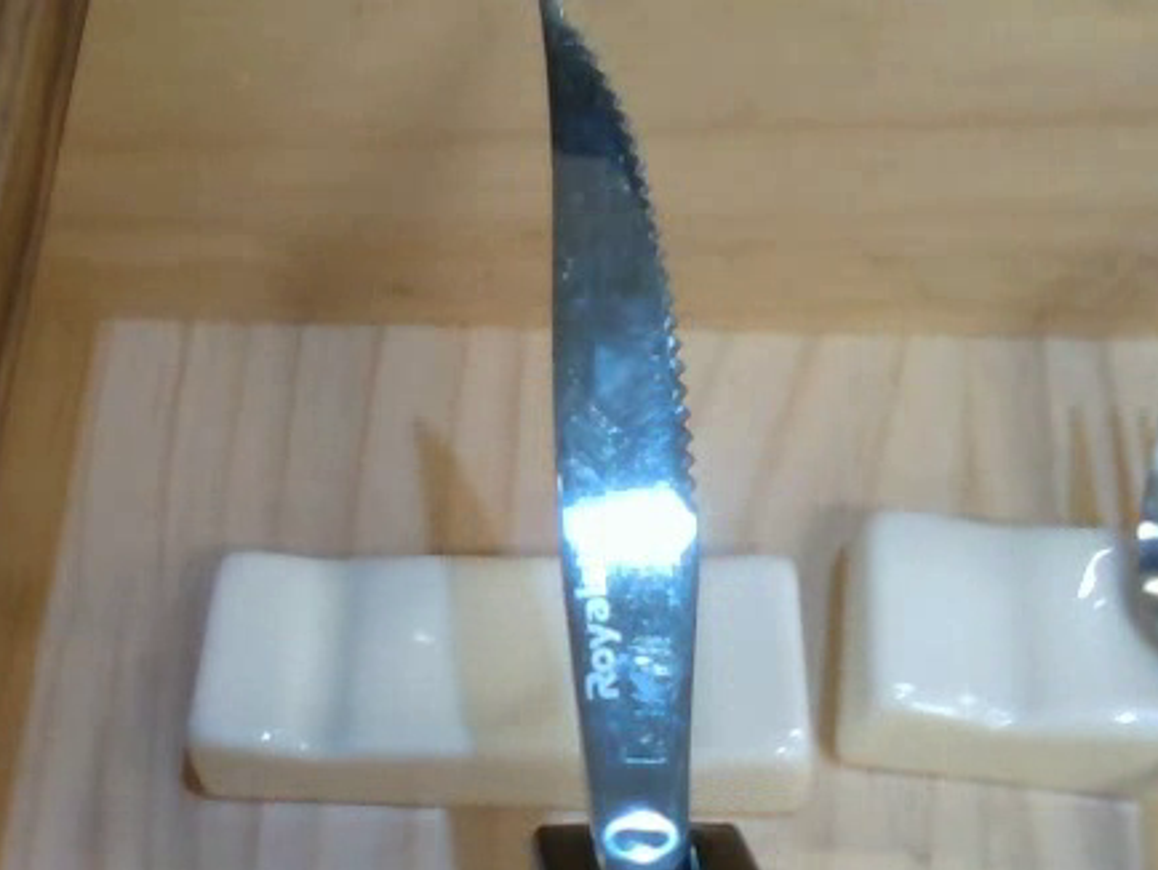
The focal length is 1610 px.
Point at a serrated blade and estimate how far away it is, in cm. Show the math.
Position in the image: (617, 398)
Edge pixels: (558, 526), (697, 520)
Apparent size = sqrt((697 - 558)^2 + (526 - 520)^2) = 139 px
Physical size ≈ 1.5 cm
Distance from the camera = focal length * physical size / apparent size = 1610 * 1.5 / 139 = 17.4 cm
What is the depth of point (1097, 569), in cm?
27.1
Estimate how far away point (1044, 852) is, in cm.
27.2
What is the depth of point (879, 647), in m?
0.271
